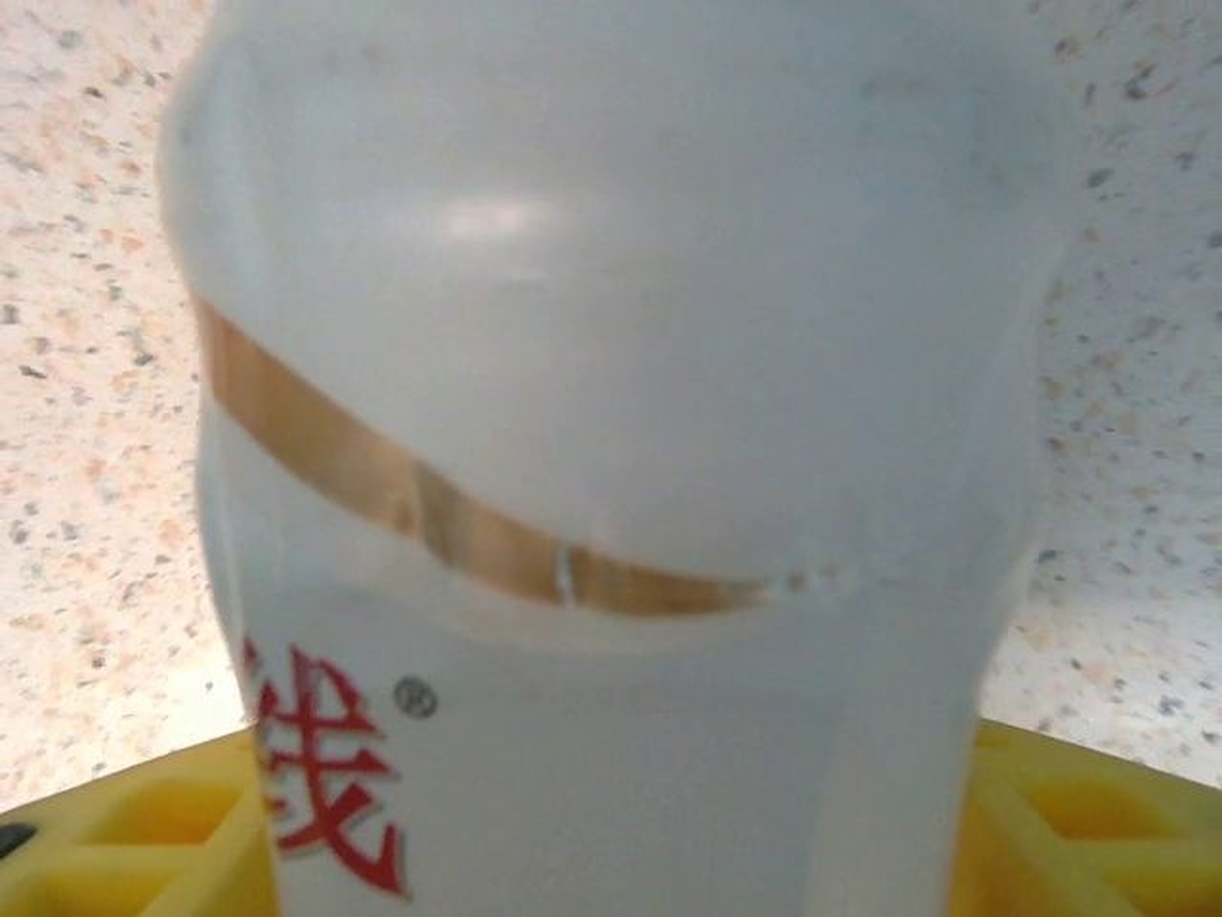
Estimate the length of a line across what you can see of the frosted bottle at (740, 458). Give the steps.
True span ≈ 13.8 cm
Edge pixels: (199, 458), (1035, 458)
Span in the image = 1035 - 199 = 836 px
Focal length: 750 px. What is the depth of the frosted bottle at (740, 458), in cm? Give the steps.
Distance from the camera = focal length * true span / span in the image = 750 * 13.8 / 836 = 12.4 cm
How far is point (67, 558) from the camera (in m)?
0.135
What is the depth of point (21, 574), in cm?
13.7
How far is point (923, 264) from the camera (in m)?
0.111
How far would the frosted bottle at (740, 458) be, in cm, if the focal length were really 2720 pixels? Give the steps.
Distance from the camera = focal length * true span / span in the image = 2720 * 13.8 / 836 = 44.9 cm
